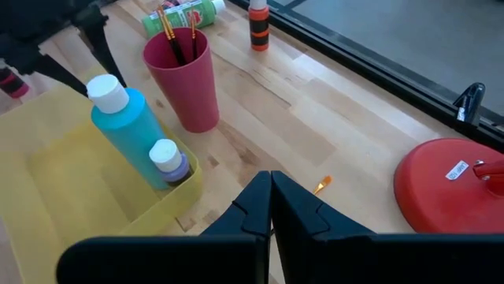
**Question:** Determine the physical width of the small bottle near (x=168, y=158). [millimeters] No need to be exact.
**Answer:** 28 mm

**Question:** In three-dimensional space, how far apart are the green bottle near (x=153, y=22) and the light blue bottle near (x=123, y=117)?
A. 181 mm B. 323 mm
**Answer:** B.

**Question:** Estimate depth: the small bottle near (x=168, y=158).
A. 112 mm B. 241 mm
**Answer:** B.

